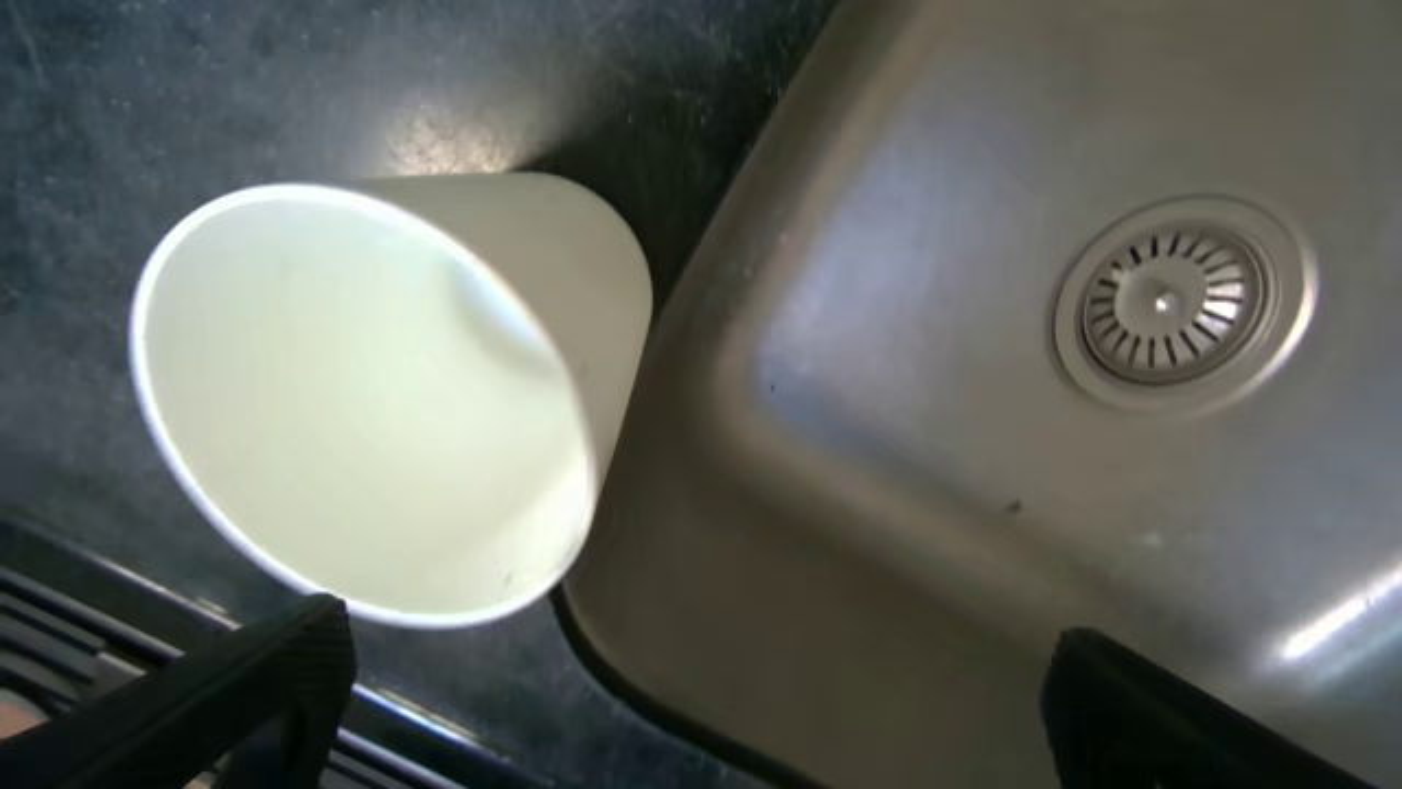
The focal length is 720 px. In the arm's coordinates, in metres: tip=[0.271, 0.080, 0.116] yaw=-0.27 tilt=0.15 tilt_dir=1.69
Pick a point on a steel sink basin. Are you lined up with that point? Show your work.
Steel sink basin: pixel (923, 485)
Where the gripper would land: (753, 333)
Gap right in the image ≈ 0.048 m
Gap up in the image ≈ -0.046 m
Image right, in the arm's axes = (cos(yaw), sin(yaw)) = (cos(-0.27), sin(-0.27)) = (0.964, -0.267)
Image up, in the arm's axes = (-sin(yaw), cos(yaw)) = (0.267, 0.964)
Move = gap right × image right + gap up × image up = 0.048 × (0.964, -0.267) + (-0.046) × (0.267, 0.964) = (0.034, -0.057) m
Target = tip + move = (0.271, 0.080) + (0.034, -0.057) = (0.305, 0.023) m
Length of the move = √(0.034² + (-0.057)²) = 0.066 m
Lined up (within 0.02 m)? 0.066 ≥ 0.02, so no
